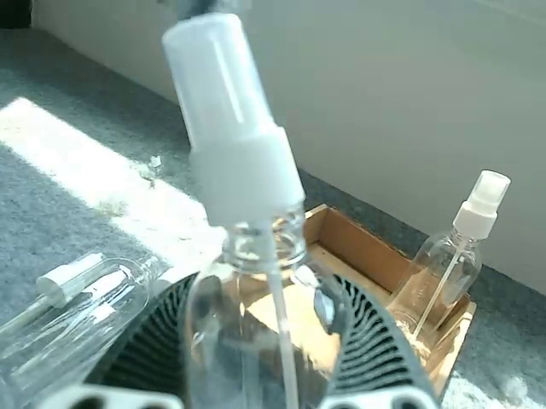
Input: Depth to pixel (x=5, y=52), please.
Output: 527 millimeters
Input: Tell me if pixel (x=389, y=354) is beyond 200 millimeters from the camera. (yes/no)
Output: no
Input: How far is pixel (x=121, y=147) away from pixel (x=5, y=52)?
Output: 279 millimeters
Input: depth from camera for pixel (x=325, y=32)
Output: 425 millimeters
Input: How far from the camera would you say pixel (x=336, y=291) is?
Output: 96 millimeters
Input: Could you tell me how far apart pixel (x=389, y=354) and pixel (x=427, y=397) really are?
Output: 12 millimeters
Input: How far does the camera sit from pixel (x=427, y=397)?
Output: 73 millimeters
